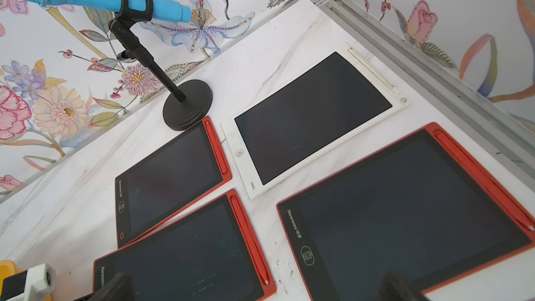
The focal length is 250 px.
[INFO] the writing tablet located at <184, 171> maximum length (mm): 224
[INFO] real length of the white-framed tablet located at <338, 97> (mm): 254
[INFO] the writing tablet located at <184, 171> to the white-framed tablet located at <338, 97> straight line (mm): 281
